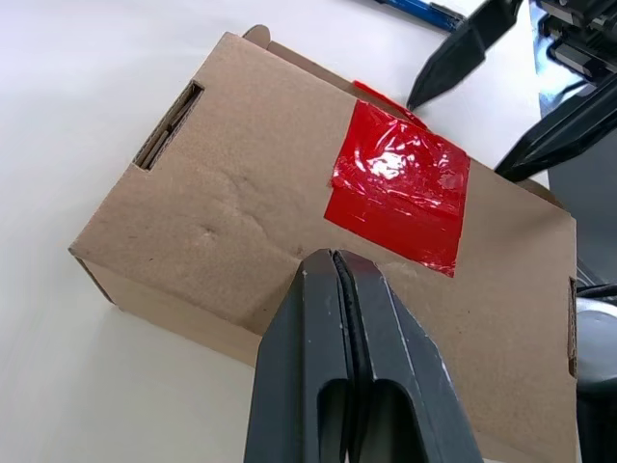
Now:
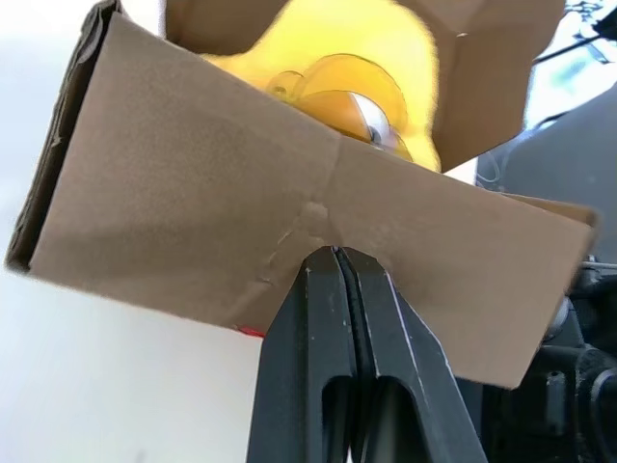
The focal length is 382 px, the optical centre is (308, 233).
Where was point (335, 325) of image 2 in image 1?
on the gripper
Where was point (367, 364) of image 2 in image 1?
on the gripper
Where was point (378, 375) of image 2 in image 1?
on the gripper
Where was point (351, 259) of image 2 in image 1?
on the gripper
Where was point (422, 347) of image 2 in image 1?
on the gripper
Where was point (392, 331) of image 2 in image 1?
on the gripper
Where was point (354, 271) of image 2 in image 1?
on the gripper
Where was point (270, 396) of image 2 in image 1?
on the gripper
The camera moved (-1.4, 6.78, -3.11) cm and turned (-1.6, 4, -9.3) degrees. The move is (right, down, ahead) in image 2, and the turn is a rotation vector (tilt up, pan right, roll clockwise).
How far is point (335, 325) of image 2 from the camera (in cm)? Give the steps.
Match in image 1: it moves with the camera, so can't triangulate
Depth by eye ≈ 6.4 cm
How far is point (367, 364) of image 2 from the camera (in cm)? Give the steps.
Match in image 1: it moves with the camera, so can't triangulate
Depth by eye ≈ 6.0 cm
